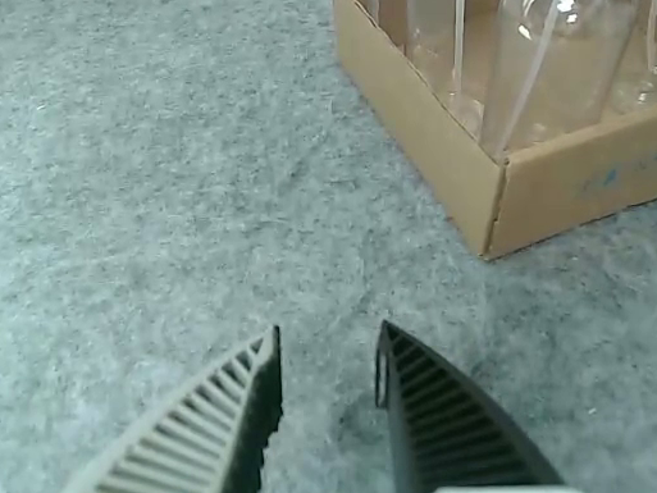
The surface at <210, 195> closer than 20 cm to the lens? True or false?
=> False
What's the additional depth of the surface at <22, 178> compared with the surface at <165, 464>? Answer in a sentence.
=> The gap is 20.6 cm.
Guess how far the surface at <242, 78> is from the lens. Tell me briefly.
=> 32.6 cm, roughly.
